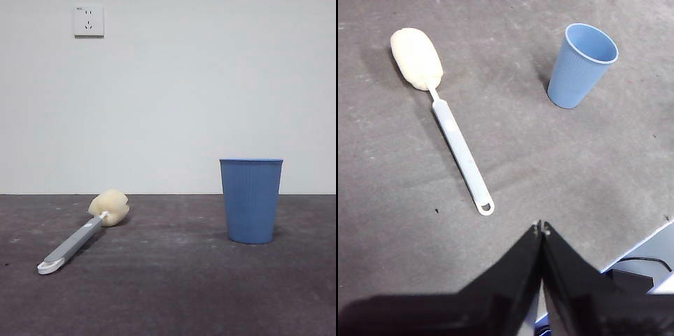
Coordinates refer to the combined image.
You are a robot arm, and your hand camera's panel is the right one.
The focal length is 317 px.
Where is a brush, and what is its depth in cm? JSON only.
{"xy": [453, 133], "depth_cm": 39.5}
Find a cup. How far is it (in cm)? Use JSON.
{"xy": [581, 65], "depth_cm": 44.0}
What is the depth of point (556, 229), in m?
0.392
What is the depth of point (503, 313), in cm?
6.5
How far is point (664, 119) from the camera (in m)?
0.598
